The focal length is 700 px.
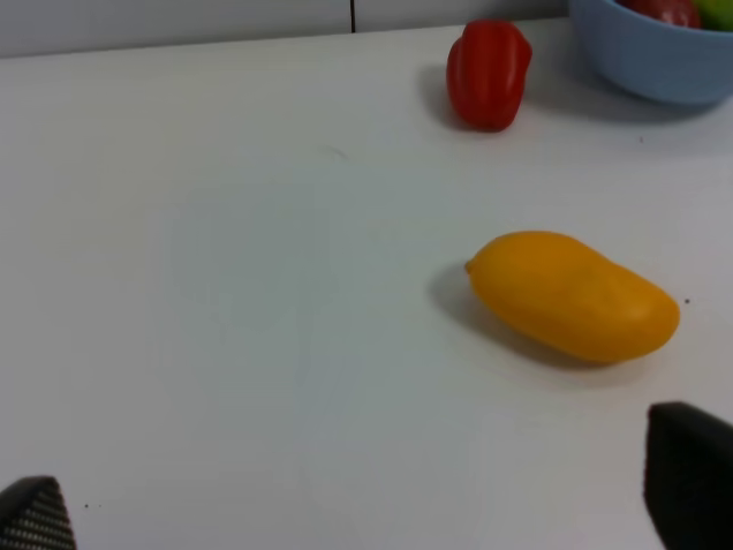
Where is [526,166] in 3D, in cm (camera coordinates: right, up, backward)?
(12.2, 8.3, -53.7)

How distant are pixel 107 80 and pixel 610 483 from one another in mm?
508

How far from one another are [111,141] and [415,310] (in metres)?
0.29

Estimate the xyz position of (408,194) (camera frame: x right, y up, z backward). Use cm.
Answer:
(3.1, 5.9, -51.4)

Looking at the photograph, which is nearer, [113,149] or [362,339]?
[362,339]

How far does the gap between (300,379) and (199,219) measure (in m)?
0.16

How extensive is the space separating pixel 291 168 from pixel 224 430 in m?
0.22

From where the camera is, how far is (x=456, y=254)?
47.3 cm

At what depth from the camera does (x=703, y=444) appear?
105 millimetres

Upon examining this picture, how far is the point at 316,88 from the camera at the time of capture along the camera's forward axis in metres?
0.61

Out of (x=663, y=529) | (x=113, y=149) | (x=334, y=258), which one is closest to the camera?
(x=663, y=529)

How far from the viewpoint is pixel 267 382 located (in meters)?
0.40

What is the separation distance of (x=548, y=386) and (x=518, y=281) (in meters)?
0.07

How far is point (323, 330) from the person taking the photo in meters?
0.43

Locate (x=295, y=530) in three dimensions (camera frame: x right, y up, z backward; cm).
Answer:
(-3.5, -12.6, -34.5)

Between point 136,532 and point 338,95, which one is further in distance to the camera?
point 338,95

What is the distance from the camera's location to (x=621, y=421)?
387 mm

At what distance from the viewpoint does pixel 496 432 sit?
0.38 meters

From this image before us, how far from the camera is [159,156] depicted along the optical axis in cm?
54.1

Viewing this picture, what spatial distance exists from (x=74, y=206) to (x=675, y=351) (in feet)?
1.35

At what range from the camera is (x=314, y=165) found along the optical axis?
0.54 meters

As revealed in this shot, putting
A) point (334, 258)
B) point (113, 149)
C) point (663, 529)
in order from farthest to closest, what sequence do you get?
1. point (113, 149)
2. point (334, 258)
3. point (663, 529)

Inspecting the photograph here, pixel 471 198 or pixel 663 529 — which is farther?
pixel 471 198
